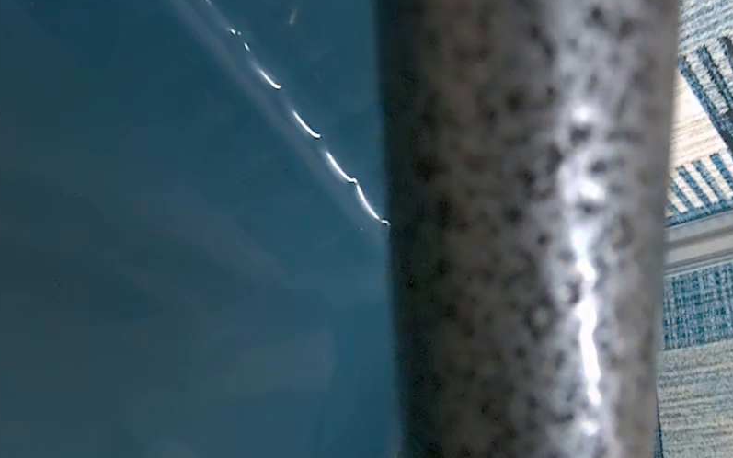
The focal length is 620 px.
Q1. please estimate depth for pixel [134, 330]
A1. About 20.1 cm

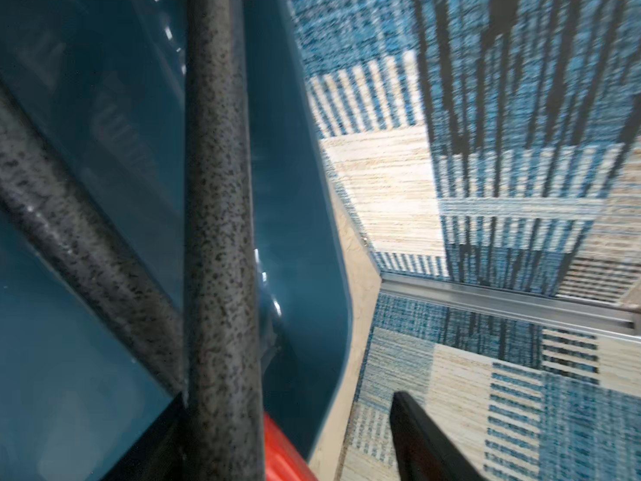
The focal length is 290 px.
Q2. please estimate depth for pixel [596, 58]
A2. About 20.1 cm

